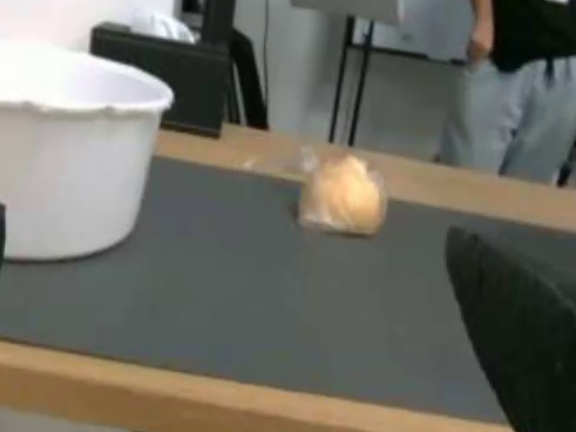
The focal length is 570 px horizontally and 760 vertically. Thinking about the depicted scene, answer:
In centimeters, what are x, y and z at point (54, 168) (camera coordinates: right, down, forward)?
(-15.3, -2.4, 35.8)

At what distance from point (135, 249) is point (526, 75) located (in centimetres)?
212.1

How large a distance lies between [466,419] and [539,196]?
2.096 feet

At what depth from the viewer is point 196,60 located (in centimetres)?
79.1

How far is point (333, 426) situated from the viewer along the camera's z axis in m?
0.321

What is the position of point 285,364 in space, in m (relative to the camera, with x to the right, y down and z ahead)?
(-0.002, 0.069, 0.358)

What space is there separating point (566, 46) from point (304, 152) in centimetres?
175.6

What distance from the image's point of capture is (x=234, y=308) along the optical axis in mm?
402

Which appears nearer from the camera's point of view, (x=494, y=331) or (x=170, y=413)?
(x=494, y=331)

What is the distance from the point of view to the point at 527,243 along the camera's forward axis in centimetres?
69.1

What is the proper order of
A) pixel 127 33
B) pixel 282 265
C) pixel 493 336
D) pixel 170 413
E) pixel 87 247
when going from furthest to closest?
pixel 127 33 > pixel 282 265 > pixel 87 247 > pixel 170 413 > pixel 493 336

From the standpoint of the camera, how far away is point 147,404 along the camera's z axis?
307 mm

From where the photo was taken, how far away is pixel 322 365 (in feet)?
1.201

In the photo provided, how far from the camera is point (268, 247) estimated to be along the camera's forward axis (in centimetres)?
50.7

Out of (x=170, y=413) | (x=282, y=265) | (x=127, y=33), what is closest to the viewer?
(x=170, y=413)

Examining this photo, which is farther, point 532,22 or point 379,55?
point 379,55

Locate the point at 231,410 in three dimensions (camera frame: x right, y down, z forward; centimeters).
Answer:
(-3.1, 8.0, 31.2)

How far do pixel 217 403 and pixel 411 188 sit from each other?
0.547m

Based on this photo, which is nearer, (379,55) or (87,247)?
(87,247)

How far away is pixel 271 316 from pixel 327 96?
294.3cm

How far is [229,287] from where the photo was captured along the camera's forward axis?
0.424 m

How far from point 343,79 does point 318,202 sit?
2.479 m

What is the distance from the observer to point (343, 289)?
468mm
